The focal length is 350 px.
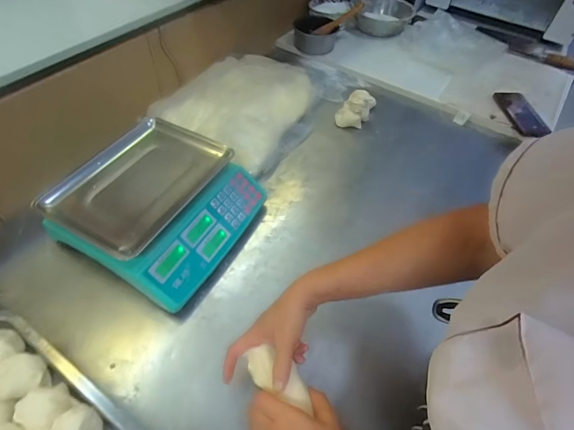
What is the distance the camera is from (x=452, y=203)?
713mm

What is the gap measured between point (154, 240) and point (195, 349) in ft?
0.562

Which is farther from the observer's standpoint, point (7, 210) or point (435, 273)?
point (7, 210)

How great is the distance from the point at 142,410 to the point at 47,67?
23.53 inches

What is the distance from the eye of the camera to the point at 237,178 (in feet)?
2.138

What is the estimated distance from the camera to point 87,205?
21.71 inches

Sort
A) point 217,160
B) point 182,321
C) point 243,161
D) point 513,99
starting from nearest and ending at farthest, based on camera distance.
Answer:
point 182,321
point 217,160
point 243,161
point 513,99

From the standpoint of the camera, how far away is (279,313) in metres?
0.436

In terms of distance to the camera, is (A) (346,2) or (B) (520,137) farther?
(A) (346,2)

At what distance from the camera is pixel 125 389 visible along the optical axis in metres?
0.477

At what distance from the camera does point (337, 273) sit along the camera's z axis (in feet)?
1.398

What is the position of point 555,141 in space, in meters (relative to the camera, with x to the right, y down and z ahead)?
(0.217, -0.060, 0.287)

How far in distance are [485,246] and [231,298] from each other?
376 millimetres

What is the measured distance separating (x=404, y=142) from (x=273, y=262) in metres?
0.422

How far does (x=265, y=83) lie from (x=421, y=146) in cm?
38.7

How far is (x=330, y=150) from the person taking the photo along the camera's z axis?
31.87 inches

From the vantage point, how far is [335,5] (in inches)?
39.10

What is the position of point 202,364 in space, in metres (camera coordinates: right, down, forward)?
(-0.121, 0.213, 0.506)

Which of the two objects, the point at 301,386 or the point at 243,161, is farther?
the point at 243,161

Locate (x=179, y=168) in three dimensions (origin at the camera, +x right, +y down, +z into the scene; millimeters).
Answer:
(-189, -83, 628)

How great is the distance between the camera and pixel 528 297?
21.7cm

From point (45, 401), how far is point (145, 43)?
0.645 meters

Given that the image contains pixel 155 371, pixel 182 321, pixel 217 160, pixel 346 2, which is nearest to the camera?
pixel 155 371
